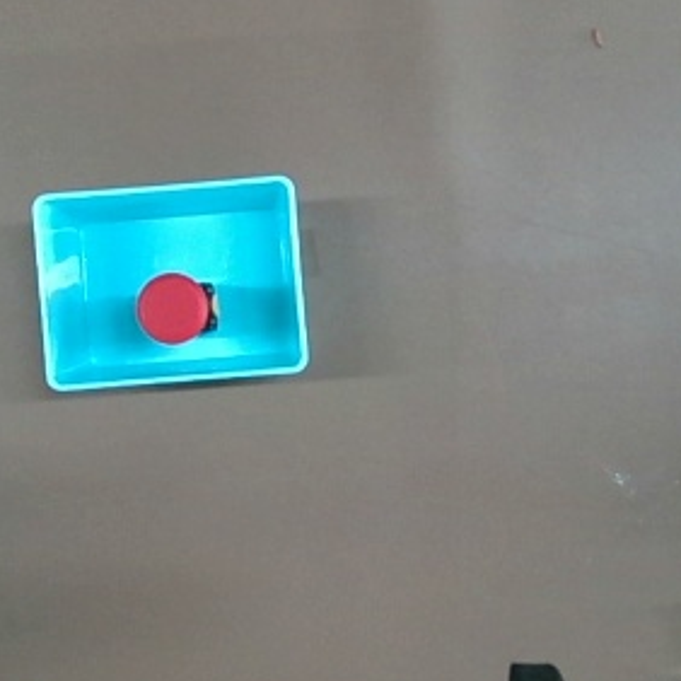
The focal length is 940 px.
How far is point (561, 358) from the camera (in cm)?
58.3
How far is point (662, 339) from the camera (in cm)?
58.3
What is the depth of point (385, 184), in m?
0.582
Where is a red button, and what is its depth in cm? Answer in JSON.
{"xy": [175, 303], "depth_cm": 50.2}
